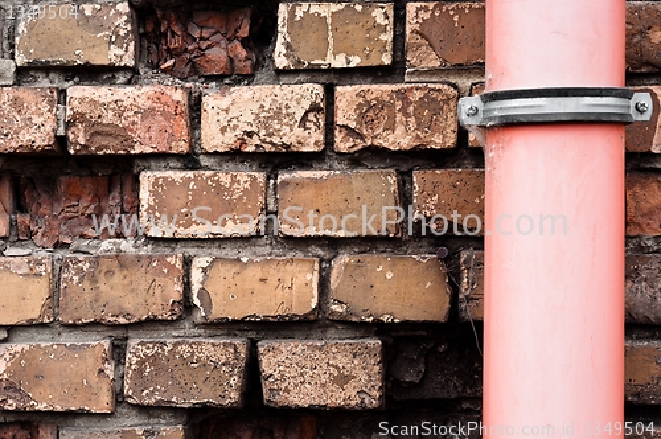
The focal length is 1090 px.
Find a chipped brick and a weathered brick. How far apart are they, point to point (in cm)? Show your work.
Chipped brick: at (321, 373), depth ≈ 106.2 cm
Weathered brick: at (255, 288), depth ≈ 106.9 cm
Gap in the image plane ≈ 10.5 cm
Depth gap = 106.9 - 106.2 = 0.7 cm
Total distance = √(gap in the image plane² + depth gap²) = √(10.5² + 0.7²) = 10.5 cm
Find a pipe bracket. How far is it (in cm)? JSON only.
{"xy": [555, 106], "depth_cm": 89.2}
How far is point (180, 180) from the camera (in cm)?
107.2
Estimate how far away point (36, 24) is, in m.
1.08
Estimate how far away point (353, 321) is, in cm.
106.7
